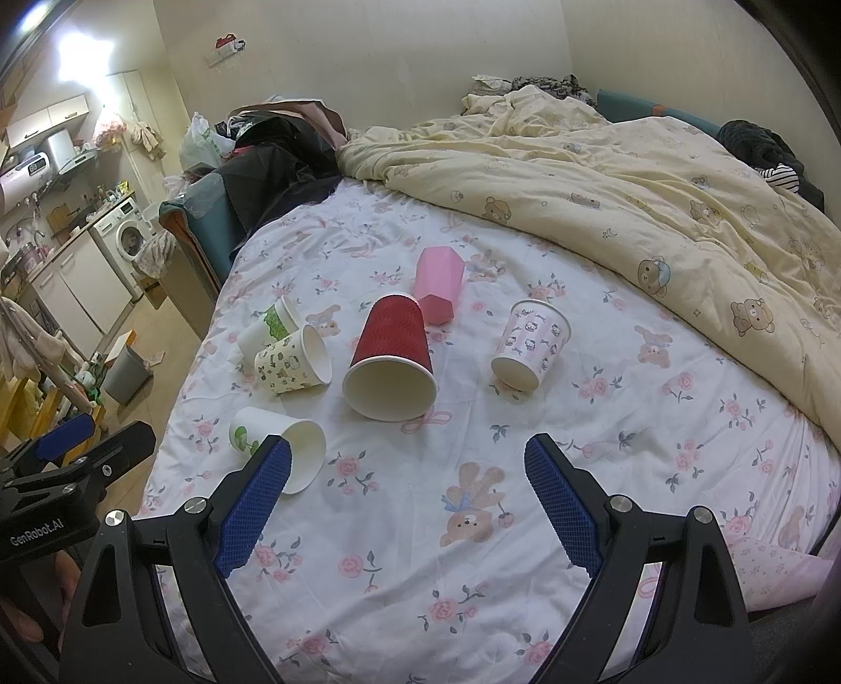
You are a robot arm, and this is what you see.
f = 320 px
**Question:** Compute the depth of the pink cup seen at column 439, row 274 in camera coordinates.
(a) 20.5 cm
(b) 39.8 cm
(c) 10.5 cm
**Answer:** b

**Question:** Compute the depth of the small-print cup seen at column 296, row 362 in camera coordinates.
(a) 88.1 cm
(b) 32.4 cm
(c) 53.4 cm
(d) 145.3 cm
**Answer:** b

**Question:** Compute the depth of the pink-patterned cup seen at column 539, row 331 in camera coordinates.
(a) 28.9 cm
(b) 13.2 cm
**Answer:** a

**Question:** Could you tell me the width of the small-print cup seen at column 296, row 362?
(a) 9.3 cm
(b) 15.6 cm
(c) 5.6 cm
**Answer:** c

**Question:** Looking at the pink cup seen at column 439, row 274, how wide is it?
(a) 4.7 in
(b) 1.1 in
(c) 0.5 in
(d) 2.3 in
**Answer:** d

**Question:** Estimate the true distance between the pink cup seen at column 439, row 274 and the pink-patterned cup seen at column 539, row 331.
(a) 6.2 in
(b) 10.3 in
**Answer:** a

